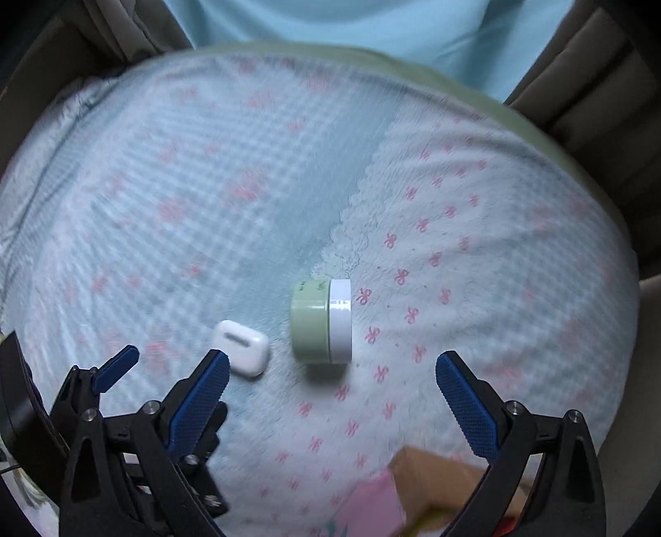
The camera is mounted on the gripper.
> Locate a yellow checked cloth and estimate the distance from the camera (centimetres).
I don't see any yellow checked cloth in this image.
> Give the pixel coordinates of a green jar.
(321, 321)
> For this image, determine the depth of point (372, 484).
Approximately 17.9 cm.
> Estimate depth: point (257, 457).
Roughly 20.5 cm.
